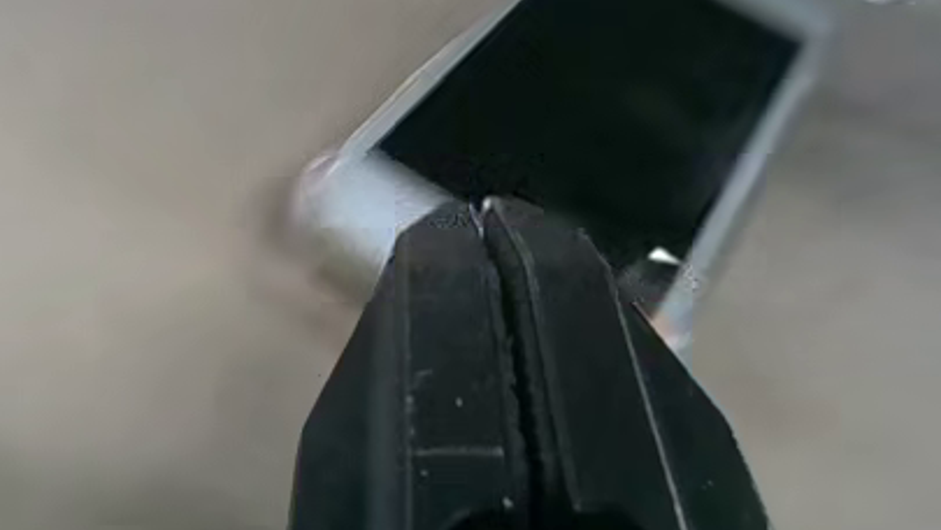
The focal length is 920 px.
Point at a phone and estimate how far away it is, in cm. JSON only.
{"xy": [707, 40], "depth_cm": 19.0}
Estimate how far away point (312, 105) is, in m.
0.15
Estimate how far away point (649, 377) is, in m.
0.07
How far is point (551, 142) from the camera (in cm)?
15.7
